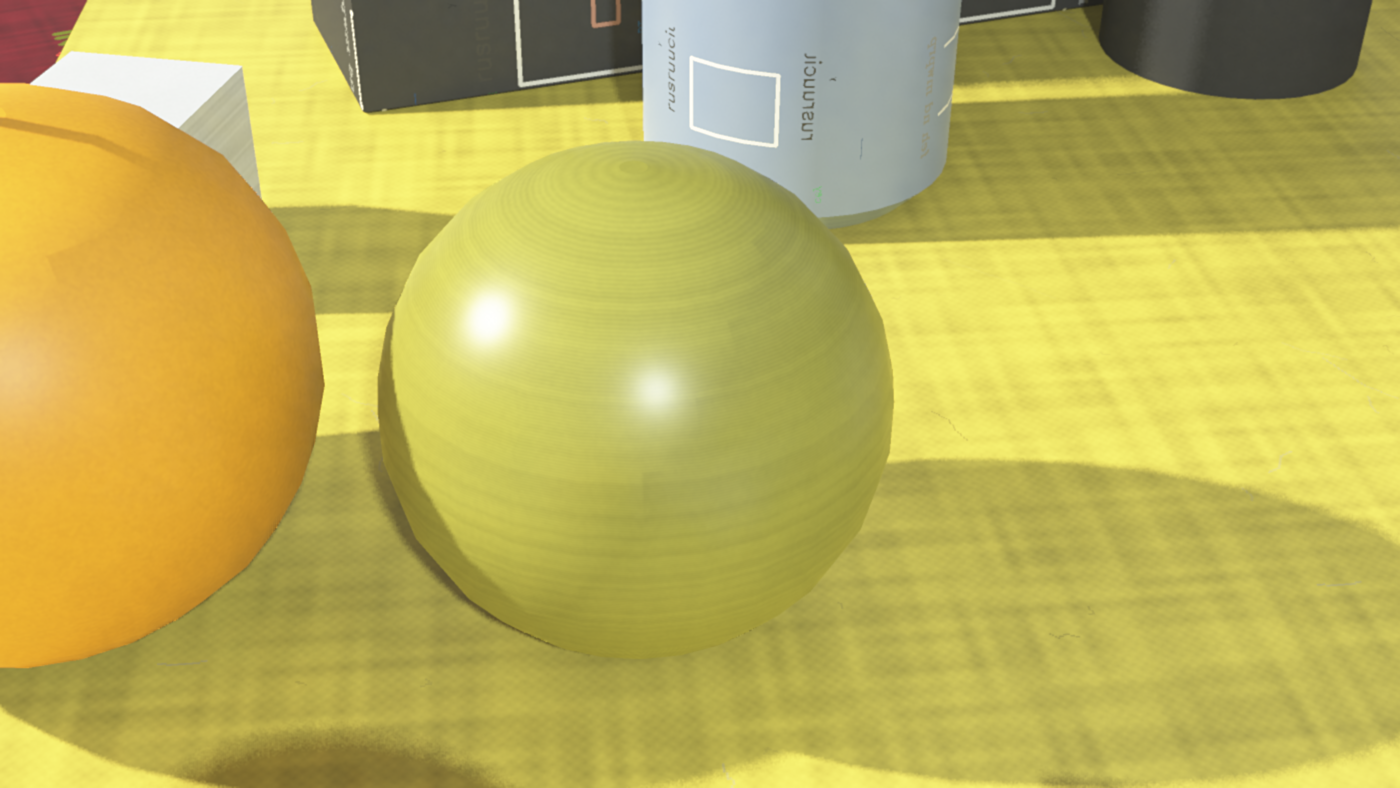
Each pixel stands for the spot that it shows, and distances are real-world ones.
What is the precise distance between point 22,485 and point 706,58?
162 mm

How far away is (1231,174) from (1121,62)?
57 millimetres

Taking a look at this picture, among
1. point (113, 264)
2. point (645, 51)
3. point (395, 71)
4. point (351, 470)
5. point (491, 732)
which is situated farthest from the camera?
point (395, 71)

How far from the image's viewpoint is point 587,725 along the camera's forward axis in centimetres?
22.2

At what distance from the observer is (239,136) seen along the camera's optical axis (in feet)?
1.04

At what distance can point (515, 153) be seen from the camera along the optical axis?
361mm

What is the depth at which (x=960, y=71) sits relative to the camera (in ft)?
1.31

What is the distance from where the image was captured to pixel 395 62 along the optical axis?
37.3 centimetres

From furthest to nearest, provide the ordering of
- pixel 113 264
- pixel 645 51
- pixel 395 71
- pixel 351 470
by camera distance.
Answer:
pixel 395 71, pixel 645 51, pixel 351 470, pixel 113 264

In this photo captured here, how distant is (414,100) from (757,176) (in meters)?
0.18

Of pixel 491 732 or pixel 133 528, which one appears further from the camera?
pixel 491 732

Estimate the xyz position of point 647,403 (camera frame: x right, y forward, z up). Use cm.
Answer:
(-0.6, 19.1, -0.1)

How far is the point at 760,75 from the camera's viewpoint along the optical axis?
0.31 m

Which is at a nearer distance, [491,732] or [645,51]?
[491,732]

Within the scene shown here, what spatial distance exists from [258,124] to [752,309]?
0.21m

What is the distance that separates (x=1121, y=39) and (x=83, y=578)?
0.28 metres

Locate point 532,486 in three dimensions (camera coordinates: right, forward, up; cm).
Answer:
(-1.9, 19.5, -1.0)

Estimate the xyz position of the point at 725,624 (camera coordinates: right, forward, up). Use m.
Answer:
(0.003, 0.210, -0.028)

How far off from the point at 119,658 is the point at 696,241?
0.10 metres

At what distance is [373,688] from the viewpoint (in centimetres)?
22.7

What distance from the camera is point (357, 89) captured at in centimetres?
37.7

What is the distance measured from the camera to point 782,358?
0.645 feet

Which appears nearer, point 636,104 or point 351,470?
point 351,470
